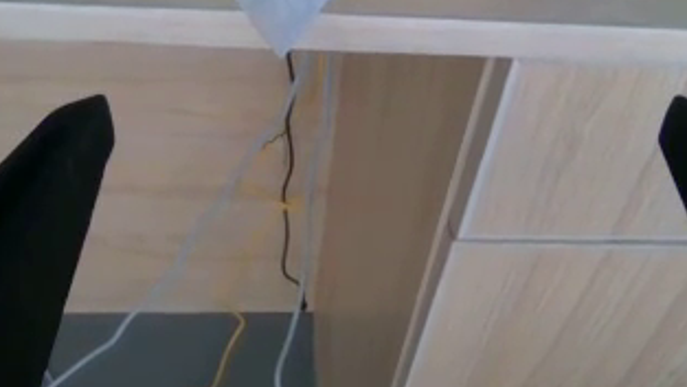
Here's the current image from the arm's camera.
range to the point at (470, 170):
36.4cm
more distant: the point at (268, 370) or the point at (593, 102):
the point at (268, 370)
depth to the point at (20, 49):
81.2cm
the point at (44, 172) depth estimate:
10.5cm
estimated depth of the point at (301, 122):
87.0cm
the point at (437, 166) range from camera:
40.7cm
